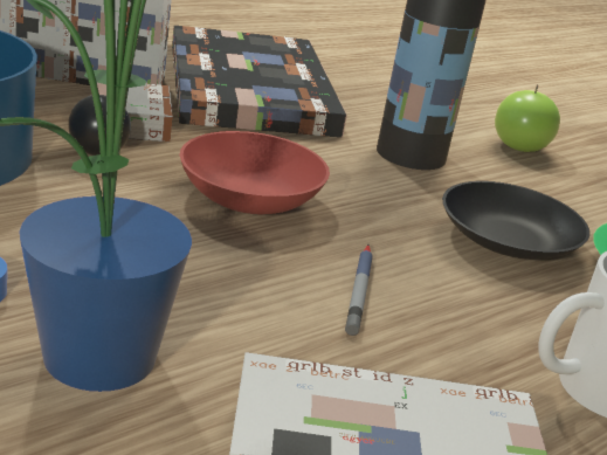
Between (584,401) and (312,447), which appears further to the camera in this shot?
(584,401)

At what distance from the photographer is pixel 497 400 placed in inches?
22.26

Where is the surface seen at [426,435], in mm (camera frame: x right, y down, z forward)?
(70, 118, 526)

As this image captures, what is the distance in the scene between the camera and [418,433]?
1.727ft

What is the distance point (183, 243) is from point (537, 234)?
1.350 ft

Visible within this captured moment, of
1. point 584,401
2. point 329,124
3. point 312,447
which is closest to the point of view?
point 312,447

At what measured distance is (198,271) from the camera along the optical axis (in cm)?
71.8

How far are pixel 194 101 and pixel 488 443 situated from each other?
54.7 cm

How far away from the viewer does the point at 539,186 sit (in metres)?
0.972

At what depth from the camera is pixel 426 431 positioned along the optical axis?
1.737 feet

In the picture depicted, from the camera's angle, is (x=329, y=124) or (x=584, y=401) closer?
(x=584, y=401)

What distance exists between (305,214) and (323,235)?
3.8 centimetres

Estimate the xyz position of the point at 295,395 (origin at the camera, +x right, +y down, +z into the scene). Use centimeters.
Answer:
(-0.5, 9.8, 54.0)

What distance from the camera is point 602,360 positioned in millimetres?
621

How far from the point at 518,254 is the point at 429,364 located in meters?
0.178

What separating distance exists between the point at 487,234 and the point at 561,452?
0.940 feet

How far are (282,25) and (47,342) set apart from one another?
0.876m

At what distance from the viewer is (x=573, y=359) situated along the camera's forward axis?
0.640 m

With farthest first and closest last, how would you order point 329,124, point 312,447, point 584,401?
point 329,124, point 584,401, point 312,447

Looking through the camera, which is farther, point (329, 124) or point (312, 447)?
point (329, 124)

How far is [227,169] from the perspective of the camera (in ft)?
2.855

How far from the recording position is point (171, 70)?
3.639 ft

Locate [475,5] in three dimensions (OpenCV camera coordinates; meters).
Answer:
(0.164, -0.212, 0.889)
